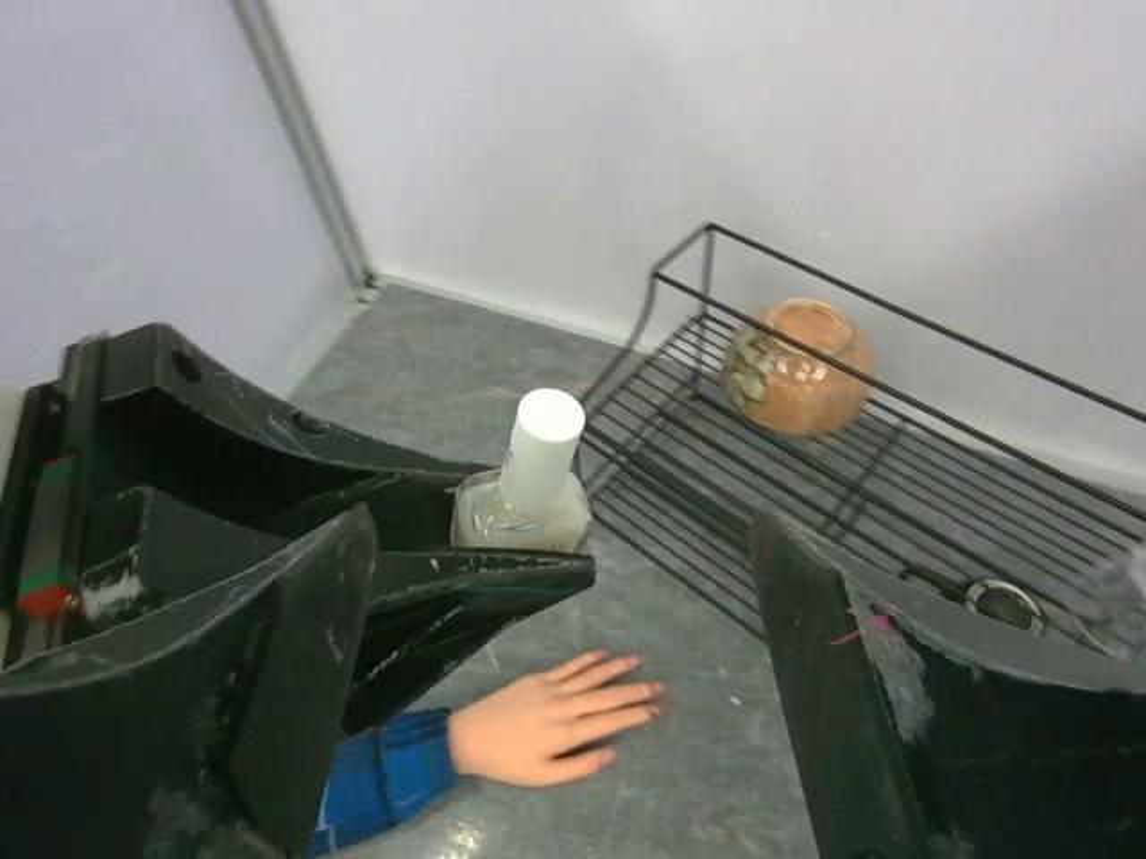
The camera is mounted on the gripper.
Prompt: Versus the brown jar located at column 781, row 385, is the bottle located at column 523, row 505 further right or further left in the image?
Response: Left

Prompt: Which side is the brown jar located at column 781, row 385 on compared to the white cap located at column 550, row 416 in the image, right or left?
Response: Right

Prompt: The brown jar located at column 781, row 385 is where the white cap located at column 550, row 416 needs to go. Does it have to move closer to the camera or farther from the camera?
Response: Farther

